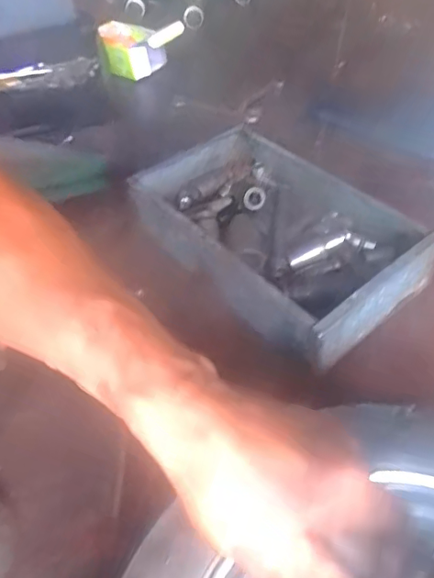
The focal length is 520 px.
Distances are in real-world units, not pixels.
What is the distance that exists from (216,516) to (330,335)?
28.9 cm

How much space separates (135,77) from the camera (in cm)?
112.0

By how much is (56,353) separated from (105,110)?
2.694ft

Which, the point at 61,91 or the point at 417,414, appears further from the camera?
the point at 61,91

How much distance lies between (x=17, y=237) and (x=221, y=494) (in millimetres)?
154

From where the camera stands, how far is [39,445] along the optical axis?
1.858 ft

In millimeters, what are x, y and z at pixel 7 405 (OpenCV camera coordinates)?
(-220, 123, 571)

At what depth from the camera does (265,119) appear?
94.9cm

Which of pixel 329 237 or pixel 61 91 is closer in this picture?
pixel 329 237

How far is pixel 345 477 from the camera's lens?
213 millimetres

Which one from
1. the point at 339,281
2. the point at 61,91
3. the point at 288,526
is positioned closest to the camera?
the point at 288,526

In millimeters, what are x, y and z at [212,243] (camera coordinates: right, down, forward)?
(-4, -50, 571)

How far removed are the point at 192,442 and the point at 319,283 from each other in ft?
1.294

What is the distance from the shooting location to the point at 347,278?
0.593 metres

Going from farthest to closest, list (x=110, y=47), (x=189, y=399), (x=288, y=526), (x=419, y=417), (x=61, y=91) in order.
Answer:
(x=110, y=47) > (x=61, y=91) > (x=419, y=417) > (x=189, y=399) > (x=288, y=526)

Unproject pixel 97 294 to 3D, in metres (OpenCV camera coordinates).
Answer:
(-0.057, 0.003, 0.253)

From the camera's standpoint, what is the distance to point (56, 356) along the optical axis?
261mm

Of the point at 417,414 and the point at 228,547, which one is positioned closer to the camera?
the point at 228,547

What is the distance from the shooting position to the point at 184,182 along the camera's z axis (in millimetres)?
734

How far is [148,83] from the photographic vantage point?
112.2 cm

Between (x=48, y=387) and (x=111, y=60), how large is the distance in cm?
80.7

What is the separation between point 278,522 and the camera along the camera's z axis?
0.688ft

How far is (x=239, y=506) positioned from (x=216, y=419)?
3.6 cm
